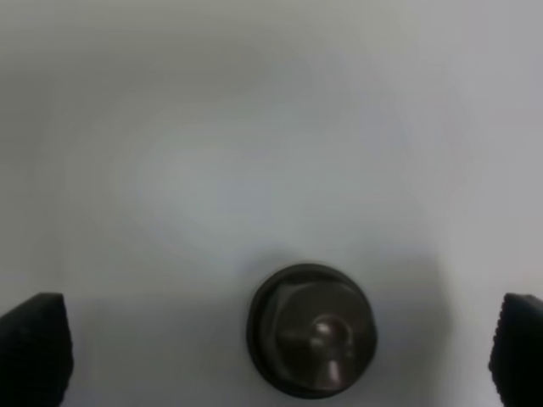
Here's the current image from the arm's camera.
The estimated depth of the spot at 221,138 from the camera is 145 mm.
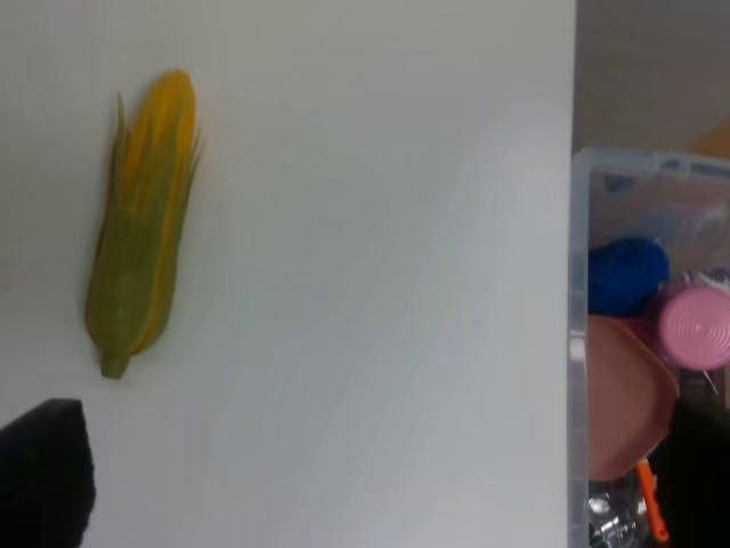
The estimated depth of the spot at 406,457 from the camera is 466 mm.
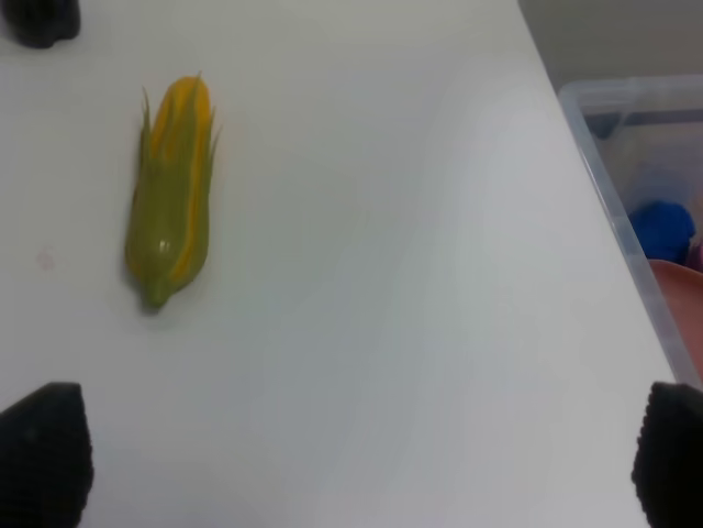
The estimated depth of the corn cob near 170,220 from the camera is 414 mm.
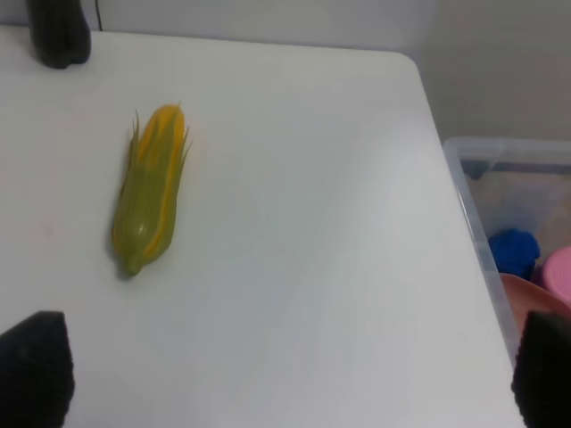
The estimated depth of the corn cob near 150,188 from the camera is 460 mm.
